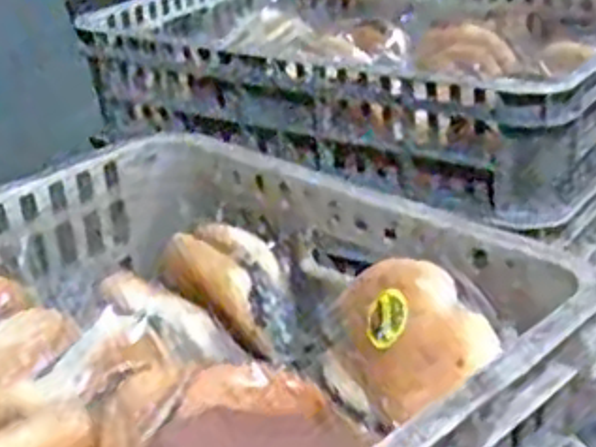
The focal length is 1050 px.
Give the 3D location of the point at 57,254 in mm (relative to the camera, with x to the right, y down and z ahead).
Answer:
(-177, 23, 787)

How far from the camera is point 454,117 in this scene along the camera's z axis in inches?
39.42

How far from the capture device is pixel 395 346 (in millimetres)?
613

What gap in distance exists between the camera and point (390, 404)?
61.0 cm

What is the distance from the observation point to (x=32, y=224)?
776 millimetres

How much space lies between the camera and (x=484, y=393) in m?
0.502

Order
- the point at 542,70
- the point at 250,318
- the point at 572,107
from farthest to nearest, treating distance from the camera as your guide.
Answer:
the point at 542,70
the point at 572,107
the point at 250,318

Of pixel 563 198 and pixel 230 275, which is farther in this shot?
pixel 563 198

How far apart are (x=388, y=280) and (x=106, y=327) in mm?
180

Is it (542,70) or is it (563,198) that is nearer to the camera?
(563,198)

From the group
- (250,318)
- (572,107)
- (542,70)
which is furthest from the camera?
(542,70)

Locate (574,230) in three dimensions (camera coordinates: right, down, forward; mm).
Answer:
(270, 6, 1023)

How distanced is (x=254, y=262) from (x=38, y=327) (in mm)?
156

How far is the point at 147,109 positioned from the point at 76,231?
45.3cm

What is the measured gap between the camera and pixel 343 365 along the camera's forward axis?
0.665 metres

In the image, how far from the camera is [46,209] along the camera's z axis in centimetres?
78.7

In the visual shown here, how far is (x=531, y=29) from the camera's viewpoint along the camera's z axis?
138.4cm

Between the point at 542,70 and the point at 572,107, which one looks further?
the point at 542,70

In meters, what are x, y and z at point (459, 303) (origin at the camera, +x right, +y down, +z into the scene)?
(0.098, 0.048, 0.640)

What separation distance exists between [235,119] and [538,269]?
1.877 ft

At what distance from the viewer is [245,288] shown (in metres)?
0.753

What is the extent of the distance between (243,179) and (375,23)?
0.694 m

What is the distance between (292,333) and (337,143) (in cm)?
36.2
